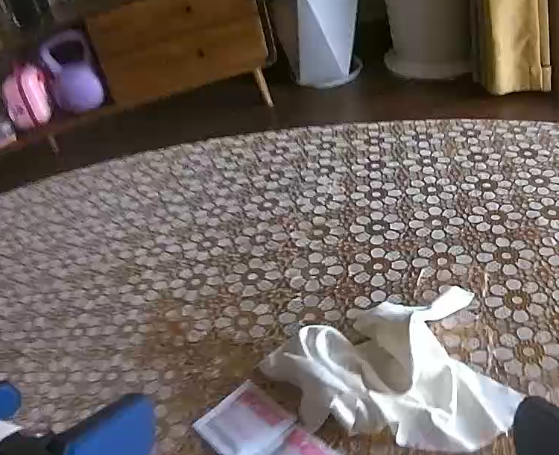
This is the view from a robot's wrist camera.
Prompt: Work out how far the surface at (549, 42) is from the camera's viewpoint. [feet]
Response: 4 ft

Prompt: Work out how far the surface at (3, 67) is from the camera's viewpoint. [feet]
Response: 5 ft

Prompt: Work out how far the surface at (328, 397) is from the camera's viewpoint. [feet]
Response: 1 ft

